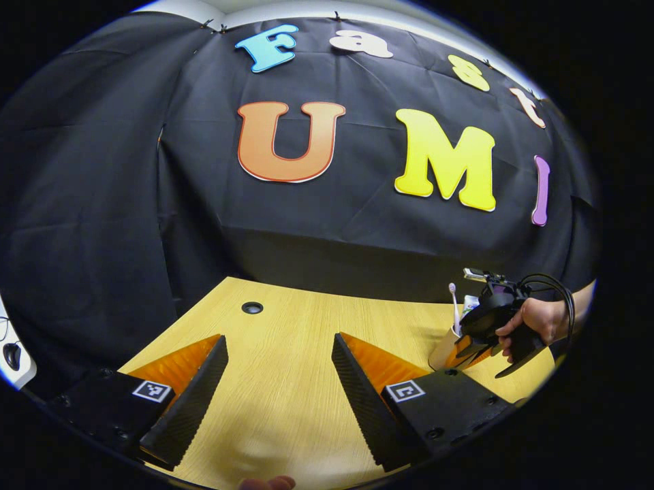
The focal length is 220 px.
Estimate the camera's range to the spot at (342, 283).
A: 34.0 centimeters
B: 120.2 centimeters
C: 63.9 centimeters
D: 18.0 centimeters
C
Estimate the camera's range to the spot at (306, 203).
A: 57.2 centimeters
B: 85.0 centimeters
A
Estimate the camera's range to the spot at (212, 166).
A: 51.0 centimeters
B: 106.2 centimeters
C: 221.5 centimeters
A
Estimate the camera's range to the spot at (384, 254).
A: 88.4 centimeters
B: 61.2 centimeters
B
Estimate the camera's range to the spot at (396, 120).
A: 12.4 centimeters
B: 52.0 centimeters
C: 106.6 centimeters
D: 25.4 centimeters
B
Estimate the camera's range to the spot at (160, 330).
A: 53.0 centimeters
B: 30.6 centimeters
A
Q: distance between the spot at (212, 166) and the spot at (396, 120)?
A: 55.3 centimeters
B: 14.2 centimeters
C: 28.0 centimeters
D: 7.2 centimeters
A
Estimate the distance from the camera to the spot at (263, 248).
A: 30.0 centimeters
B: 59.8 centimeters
B
